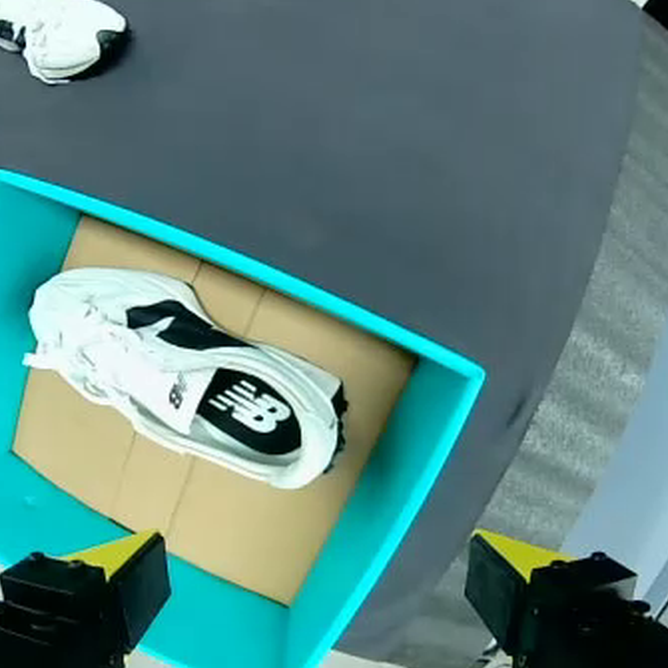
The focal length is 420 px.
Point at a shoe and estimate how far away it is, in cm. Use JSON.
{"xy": [130, 337], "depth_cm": 26.7}
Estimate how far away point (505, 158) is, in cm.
33.8
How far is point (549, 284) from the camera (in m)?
0.353
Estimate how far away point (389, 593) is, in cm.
39.8
